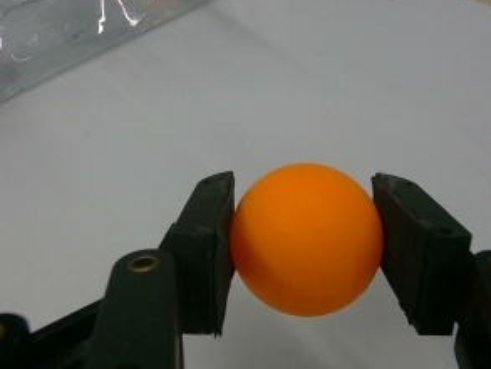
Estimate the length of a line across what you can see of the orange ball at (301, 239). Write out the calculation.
Physical size ≈ 3.4 cm
Edges: (232, 239), (381, 239)
Size in pixels = 381 - 232 = 149 px
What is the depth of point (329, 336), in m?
0.147
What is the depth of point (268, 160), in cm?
20.1
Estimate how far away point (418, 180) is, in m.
0.191
